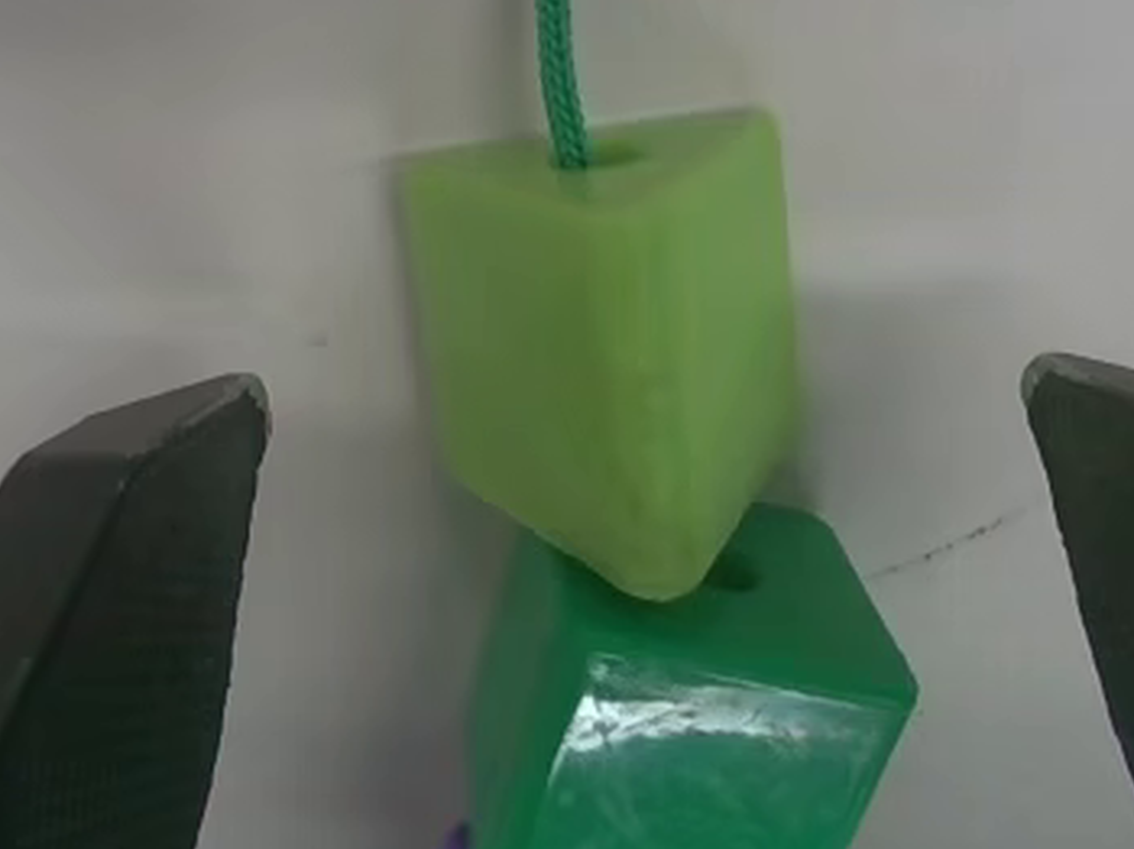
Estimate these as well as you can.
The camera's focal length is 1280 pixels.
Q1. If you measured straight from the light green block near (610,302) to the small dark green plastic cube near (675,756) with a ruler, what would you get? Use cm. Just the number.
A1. 3.7

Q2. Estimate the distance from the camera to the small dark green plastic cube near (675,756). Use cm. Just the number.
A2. 9.9

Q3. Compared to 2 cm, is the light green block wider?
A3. Yes

